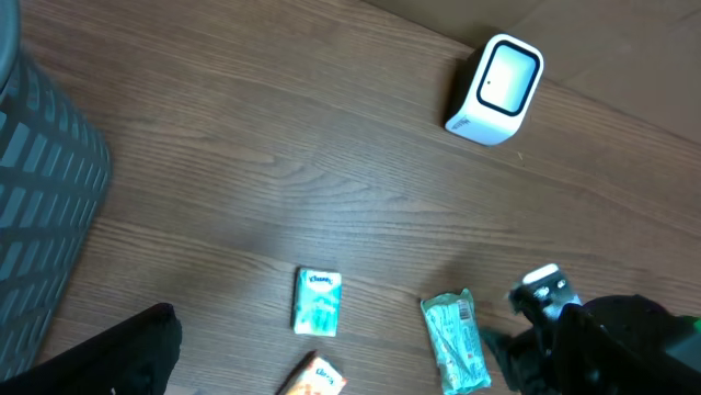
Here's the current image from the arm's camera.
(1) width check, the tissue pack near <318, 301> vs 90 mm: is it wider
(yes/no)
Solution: no
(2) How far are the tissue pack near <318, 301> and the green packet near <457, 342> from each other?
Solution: The tissue pack near <318, 301> and the green packet near <457, 342> sit about 190 mm from each other.
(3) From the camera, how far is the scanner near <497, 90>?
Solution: The z-distance from the camera to the scanner near <497, 90> is 462 mm.
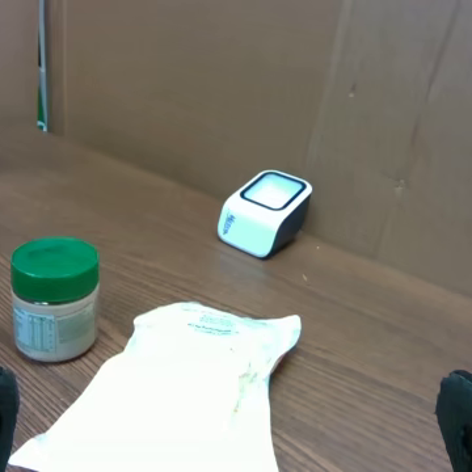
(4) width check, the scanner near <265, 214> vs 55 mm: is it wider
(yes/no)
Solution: yes
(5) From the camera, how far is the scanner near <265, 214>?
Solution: The z-distance from the camera to the scanner near <265, 214> is 566 mm.
